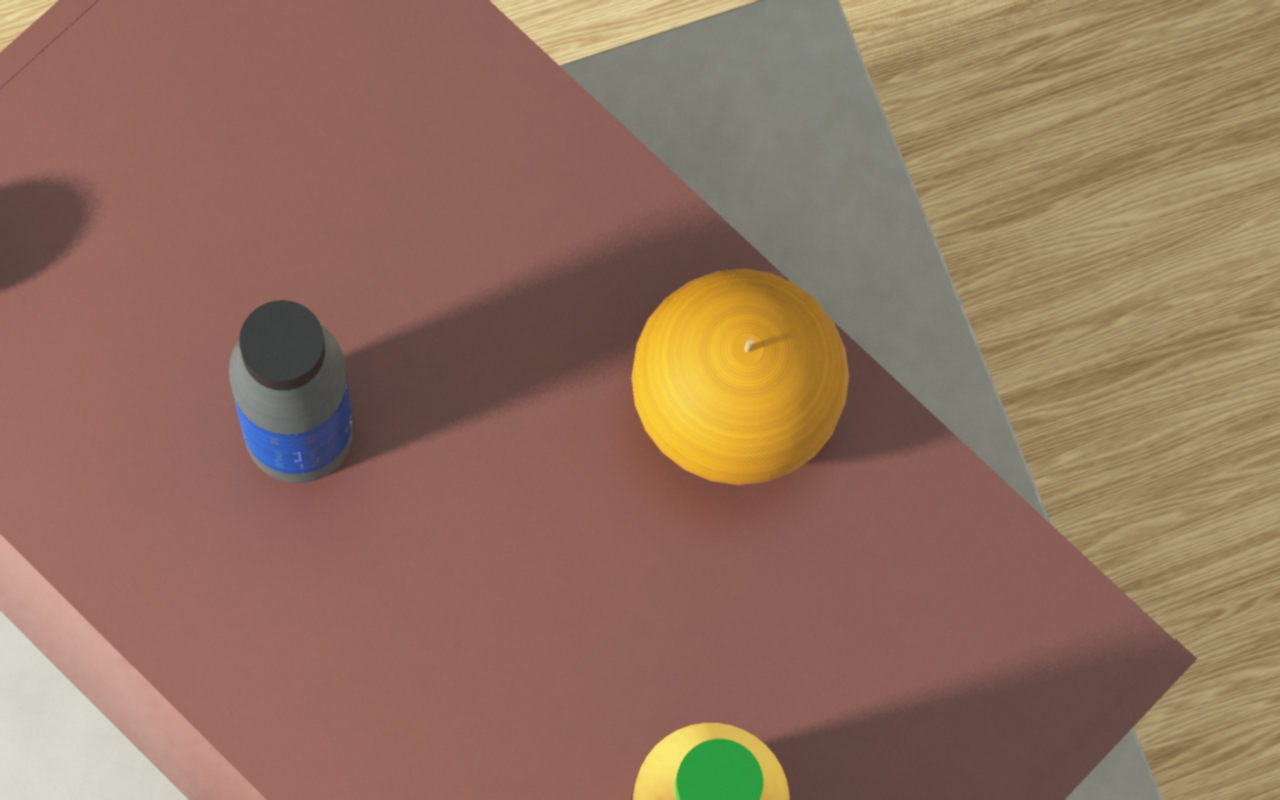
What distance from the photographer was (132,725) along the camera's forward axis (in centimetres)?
159.3

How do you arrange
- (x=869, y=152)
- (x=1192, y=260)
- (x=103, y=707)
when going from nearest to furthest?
(x=103, y=707) < (x=869, y=152) < (x=1192, y=260)

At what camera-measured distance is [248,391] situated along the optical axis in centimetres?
123.0

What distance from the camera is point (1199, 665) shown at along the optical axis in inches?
94.88

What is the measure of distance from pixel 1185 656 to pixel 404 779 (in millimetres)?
307

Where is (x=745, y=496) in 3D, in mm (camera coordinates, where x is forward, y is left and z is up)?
(1330, -41, -38)

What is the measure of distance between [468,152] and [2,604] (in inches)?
17.19

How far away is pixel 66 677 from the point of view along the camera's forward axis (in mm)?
1718

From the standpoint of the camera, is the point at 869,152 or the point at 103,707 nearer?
the point at 103,707

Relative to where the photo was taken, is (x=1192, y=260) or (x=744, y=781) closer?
(x=744, y=781)

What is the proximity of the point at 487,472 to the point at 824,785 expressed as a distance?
0.179 meters

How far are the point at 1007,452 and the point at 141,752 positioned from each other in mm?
472

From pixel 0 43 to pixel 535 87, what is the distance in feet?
3.957

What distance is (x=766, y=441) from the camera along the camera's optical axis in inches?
50.05

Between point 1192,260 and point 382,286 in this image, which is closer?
point 382,286

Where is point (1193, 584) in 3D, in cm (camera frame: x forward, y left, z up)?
(242.6, -39.6, -13.2)

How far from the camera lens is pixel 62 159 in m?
1.354

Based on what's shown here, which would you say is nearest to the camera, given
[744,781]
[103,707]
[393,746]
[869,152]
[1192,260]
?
[744,781]

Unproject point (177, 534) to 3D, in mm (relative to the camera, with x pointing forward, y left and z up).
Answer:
(1315, 179, -52)

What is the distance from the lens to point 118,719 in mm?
1644

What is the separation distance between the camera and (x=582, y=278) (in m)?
1.351

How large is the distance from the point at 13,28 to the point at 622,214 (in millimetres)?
1239

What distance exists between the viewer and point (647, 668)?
1310 millimetres
